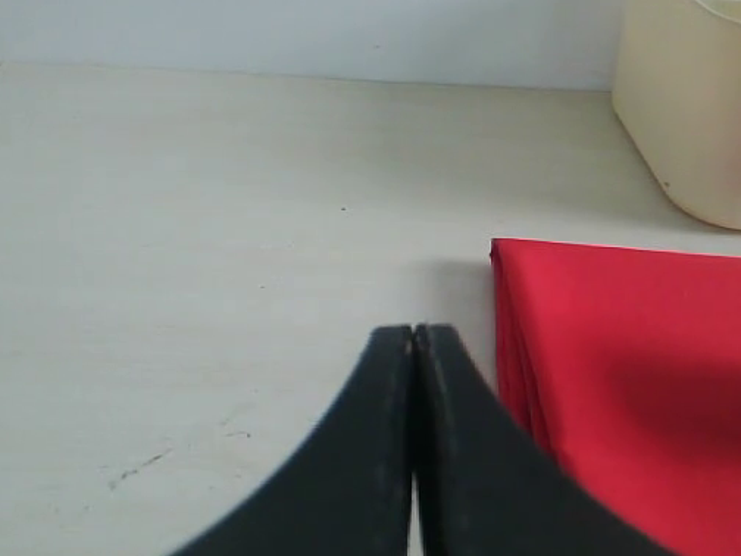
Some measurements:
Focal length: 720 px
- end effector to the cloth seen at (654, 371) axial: 19 cm.
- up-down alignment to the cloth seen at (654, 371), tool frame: 13 cm down.
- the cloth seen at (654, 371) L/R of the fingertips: Right.
